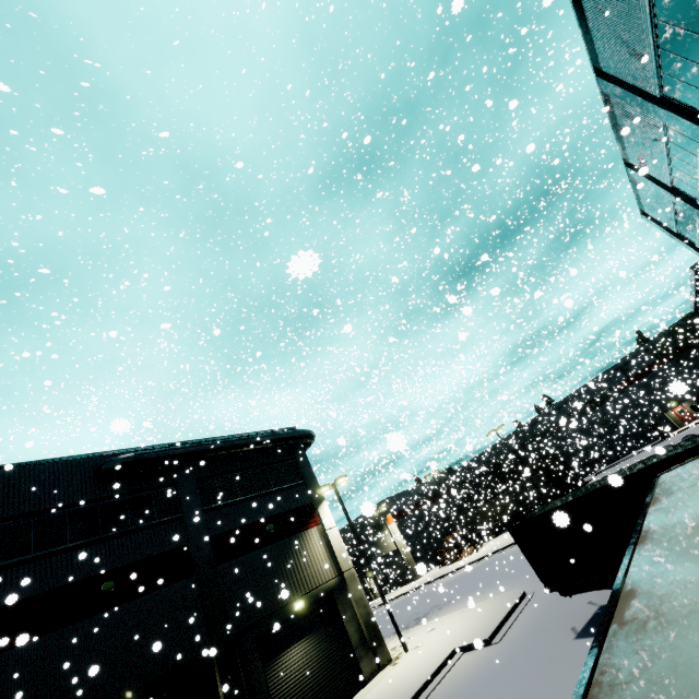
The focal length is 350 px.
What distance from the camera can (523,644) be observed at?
13.3 metres

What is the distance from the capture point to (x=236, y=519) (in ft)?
64.6

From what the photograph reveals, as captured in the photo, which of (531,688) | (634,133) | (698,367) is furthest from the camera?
(698,367)

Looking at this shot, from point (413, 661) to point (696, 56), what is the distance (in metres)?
25.5

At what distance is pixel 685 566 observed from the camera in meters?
2.38

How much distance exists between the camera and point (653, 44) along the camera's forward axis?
10016 mm

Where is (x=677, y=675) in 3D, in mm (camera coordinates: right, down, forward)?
(1434, 1425, 1527)

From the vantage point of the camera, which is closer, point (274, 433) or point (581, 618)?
point (581, 618)

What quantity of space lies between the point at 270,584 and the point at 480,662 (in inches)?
411

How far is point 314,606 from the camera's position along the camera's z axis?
1934 centimetres

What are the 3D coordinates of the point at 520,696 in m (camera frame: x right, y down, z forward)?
(5.07, 10.29, 10.37)

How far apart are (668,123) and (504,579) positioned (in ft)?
87.0

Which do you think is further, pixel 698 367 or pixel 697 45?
pixel 698 367

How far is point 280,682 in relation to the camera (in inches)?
642

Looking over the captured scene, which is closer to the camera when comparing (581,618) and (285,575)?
(581,618)

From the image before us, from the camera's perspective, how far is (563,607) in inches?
573

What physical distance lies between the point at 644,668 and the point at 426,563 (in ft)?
187

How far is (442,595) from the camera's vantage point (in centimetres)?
2994

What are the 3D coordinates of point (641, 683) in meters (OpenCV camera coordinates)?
(1.34, 1.53, 1.60)

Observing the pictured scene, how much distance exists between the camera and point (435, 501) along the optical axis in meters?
59.2

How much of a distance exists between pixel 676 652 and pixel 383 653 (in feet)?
76.7

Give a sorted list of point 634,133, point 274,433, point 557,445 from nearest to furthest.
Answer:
point 634,133 < point 274,433 < point 557,445

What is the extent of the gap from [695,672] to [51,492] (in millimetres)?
21329
